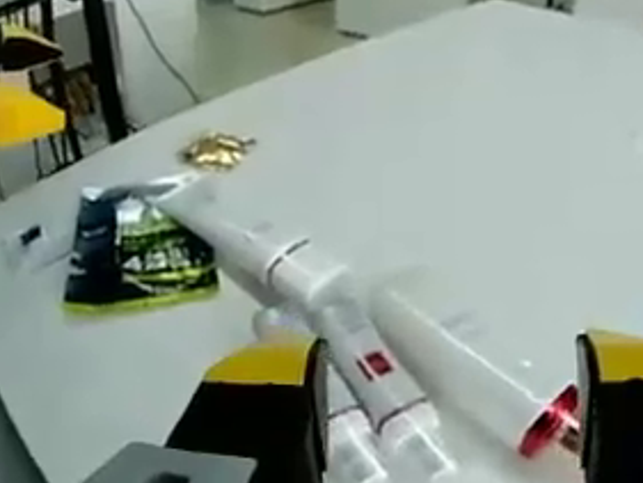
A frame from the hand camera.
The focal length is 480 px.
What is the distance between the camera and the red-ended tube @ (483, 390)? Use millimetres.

About 221 mm.

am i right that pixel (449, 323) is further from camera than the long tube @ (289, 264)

No

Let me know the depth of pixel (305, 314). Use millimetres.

Somewhere near 282 mm.

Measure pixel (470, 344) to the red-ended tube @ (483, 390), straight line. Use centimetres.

Best guess: 2.5 cm.

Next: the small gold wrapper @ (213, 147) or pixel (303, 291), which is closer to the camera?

It's pixel (303, 291).

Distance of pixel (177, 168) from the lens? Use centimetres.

Pixel (177, 168) sits about 45.8 cm away.

